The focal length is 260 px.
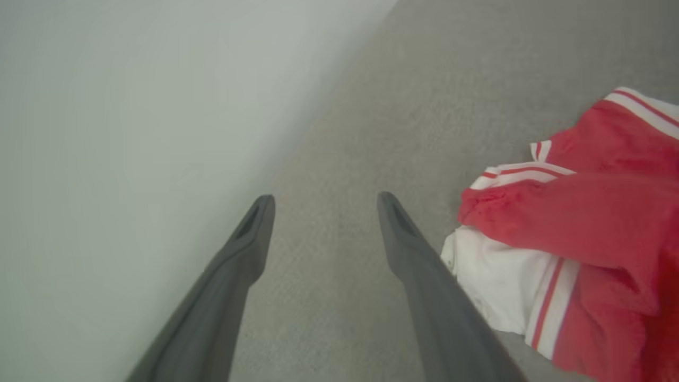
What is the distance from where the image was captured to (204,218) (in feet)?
1.49

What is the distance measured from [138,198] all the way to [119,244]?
0.252ft

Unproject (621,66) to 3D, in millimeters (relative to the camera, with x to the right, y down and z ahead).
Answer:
(273, -112, 232)

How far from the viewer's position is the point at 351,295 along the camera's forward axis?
0.755 feet

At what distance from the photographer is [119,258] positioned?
37.6 cm

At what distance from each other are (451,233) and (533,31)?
254mm

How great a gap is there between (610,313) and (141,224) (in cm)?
50.7

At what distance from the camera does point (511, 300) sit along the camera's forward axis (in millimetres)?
186

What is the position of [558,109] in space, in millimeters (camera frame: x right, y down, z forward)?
(205, -68, 234)

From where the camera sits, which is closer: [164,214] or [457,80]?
[457,80]

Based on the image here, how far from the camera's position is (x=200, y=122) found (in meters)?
0.37

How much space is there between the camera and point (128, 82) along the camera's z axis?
28.8 centimetres

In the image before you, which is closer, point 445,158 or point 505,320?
point 505,320

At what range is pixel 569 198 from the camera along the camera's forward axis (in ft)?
0.51

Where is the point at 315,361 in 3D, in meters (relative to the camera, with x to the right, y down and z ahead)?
(-0.019, 0.153, 0.218)

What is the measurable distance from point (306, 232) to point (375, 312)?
105mm

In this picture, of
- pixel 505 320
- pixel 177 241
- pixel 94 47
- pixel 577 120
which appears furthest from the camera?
pixel 177 241

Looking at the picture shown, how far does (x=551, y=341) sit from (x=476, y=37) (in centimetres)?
31.4

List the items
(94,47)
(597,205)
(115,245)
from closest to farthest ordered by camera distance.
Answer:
(597,205), (94,47), (115,245)

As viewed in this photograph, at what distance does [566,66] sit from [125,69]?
467 millimetres

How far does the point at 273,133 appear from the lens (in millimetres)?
475

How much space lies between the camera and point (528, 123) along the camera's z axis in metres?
0.24

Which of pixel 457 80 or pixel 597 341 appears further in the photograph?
pixel 457 80
